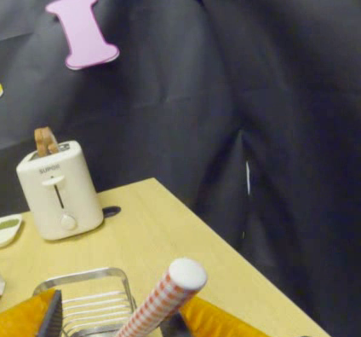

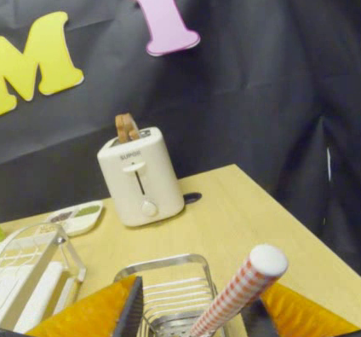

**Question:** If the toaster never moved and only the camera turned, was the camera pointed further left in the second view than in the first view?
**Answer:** Yes

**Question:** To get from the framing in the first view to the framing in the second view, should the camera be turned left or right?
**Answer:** Left

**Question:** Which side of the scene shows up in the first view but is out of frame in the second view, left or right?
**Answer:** Right

